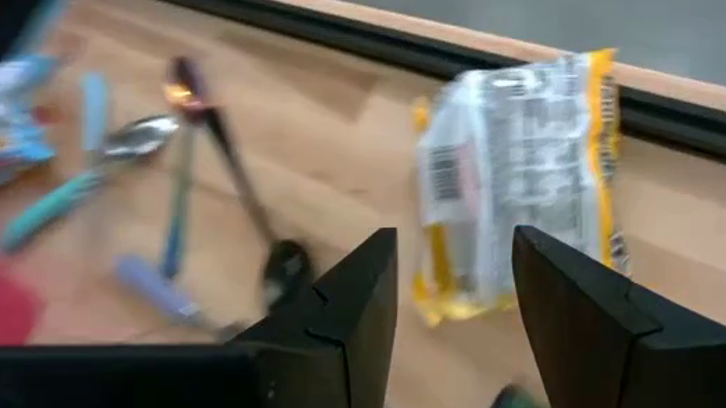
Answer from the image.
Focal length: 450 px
In image coordinates where x increases rightward, what sign, negative or positive, does the horizontal displacement from the pale blue handle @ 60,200 to the packet @ 517,128 have? -> positive
If the picture were rotated 90 degrees clockwise, would the pale blue handle appear above or below the packet @ 517,128? -> above
When rendering a z-buffer whose values increase with distance from the camera, which has the smaller value, the packet @ 517,128 or the pale blue handle? -> the packet
